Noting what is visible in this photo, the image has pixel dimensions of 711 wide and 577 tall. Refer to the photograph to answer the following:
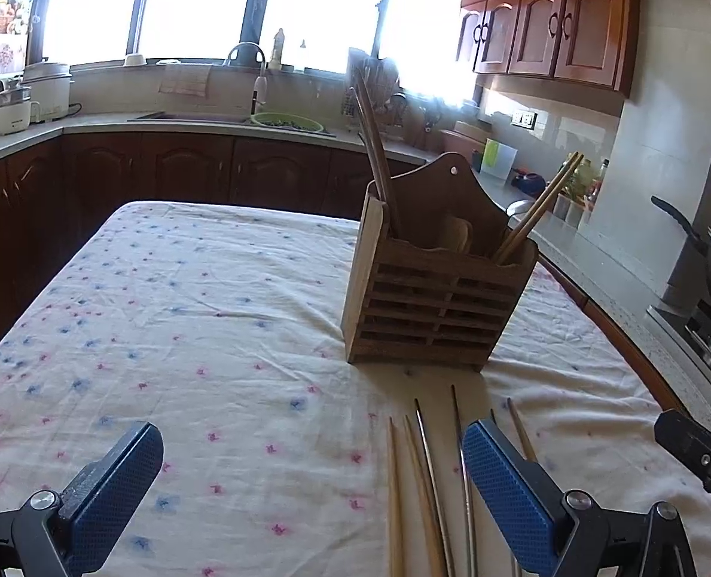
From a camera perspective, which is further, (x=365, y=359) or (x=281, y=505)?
(x=365, y=359)

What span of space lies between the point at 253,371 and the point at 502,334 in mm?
296

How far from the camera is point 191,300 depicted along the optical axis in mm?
334

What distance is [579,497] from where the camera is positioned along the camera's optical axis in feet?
0.210

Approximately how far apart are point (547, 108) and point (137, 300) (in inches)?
68.69

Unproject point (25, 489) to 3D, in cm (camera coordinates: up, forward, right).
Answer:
(-11.6, 12.5, -19.0)

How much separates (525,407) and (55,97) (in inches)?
76.76

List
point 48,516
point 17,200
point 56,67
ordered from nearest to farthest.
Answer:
point 48,516 < point 17,200 < point 56,67

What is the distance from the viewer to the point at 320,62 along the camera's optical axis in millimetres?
1687

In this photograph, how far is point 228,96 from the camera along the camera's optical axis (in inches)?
60.03

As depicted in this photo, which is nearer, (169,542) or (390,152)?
(169,542)

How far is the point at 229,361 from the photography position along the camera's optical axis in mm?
276

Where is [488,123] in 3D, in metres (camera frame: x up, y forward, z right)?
(0.928, 1.845, 0.765)

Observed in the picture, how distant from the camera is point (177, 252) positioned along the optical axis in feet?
1.343

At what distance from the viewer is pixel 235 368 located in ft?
0.892

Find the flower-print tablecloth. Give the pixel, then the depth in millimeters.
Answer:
[184,344], 277 millimeters

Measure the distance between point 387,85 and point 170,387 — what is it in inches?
64.43

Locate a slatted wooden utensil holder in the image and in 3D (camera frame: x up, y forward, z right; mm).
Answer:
(438, 301), at (-10, 297, 68)

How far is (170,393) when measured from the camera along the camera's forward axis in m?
0.230
